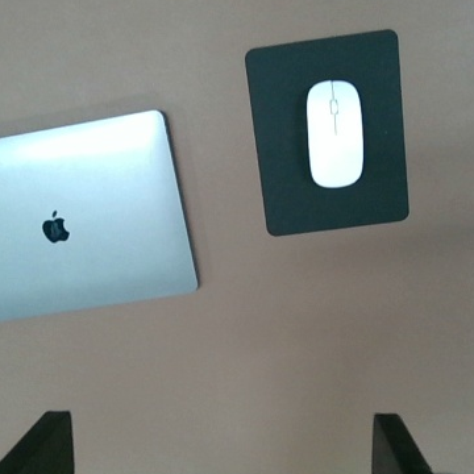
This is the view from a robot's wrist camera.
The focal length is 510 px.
- the mouse located at 333,103 - width: 5.8 centimetres
- the mouse located at 333,103 ↔ the silver laptop located at 53,220 distance: 34.2 centimetres
- the mouse located at 333,103 actual length: 11.3 centimetres
